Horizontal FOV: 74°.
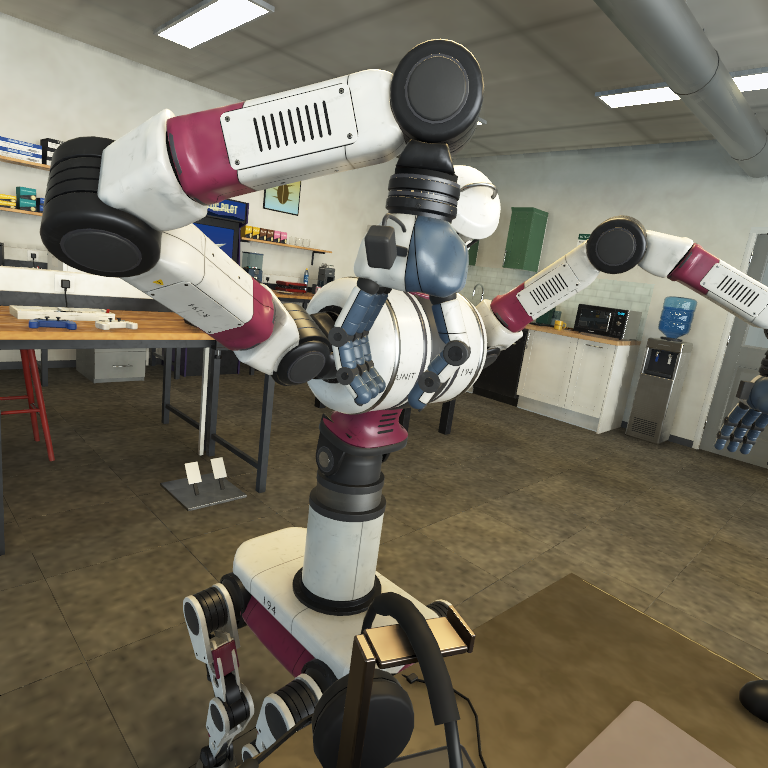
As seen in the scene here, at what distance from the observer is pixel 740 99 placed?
3208 millimetres

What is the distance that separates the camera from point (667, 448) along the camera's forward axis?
15.603 ft

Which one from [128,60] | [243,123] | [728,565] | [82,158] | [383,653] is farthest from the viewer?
[128,60]

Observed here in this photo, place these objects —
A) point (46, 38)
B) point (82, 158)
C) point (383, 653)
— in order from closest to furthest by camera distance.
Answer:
point (383, 653)
point (82, 158)
point (46, 38)

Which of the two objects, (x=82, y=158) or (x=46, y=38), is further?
(x=46, y=38)

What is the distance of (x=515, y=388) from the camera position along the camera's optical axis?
5532 mm

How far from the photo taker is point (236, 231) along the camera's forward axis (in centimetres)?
522.6

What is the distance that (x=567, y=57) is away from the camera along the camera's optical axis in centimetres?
341.4

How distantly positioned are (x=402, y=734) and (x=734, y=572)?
2.886 meters

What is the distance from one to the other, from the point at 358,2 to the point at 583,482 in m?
3.403

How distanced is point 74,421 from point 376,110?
3.747m

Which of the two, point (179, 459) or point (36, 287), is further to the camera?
point (179, 459)

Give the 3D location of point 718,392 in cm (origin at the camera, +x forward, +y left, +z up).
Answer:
(472.5, -309.7, -7.9)

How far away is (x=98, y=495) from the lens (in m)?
2.520

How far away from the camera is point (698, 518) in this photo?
3220 millimetres

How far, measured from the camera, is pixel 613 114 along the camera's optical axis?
433.4 centimetres

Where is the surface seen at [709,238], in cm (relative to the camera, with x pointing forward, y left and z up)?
(468.8, -299.0, 133.7)

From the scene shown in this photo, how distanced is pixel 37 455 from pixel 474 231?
3030 mm

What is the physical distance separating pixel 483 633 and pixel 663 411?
182.86 inches

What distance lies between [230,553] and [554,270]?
1.821m

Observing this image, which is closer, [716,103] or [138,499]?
[138,499]

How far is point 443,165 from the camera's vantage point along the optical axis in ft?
1.276

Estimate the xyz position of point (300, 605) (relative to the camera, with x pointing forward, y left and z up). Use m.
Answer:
(1.059, 0.173, -0.459)
